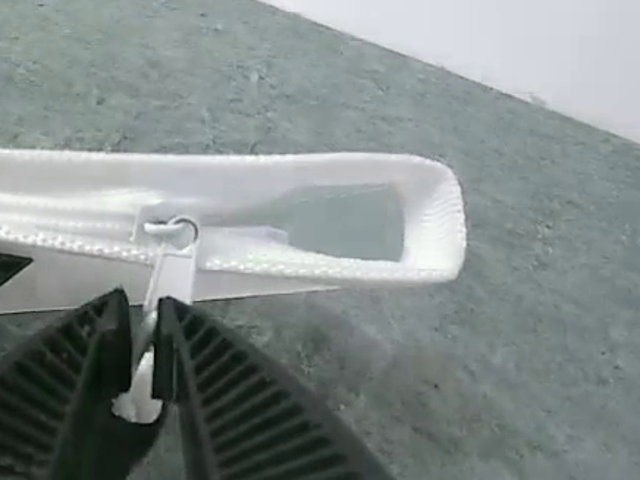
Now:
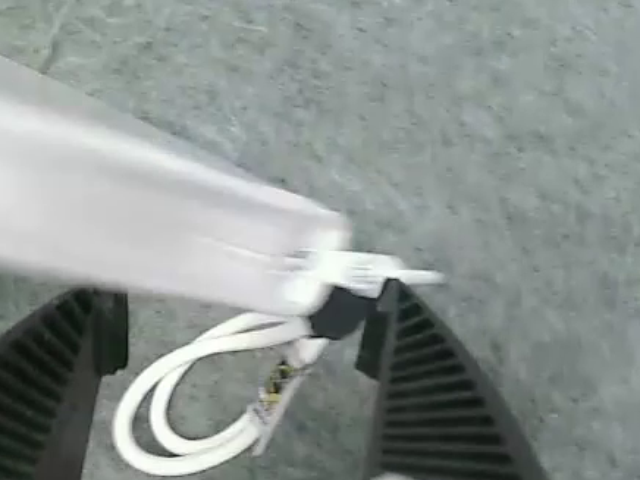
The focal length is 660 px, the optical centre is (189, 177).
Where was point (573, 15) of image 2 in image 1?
out of view
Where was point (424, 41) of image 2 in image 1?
[585, 266]
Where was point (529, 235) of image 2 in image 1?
out of view
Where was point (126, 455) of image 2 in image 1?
out of view
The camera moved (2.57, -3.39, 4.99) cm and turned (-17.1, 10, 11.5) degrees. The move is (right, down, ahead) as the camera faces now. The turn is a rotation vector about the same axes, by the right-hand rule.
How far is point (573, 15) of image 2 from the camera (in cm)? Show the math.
In image 1: out of view, so can't triangulate
Depth by eye ≈ 38.8 cm
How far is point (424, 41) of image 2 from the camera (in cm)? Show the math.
In image 1: (585, 266)
Lens distortion: small
Without the rotation = (585, 266) rotated by (17.1, -10, -11.5) degrees = (438, 4)
Shift in y = 4 − 41 = -37 px
Pixels from centre = 4 − 177 = -173 px
Depth = (focal length × move down − pixels from centre × move ahead) / shift = (660 × (-3.39) − (-173) × 4.99) / (-37) = (-2237.4 − (-863.27)) / (-37) = -1374.13 / (-37) = 37.1 cm
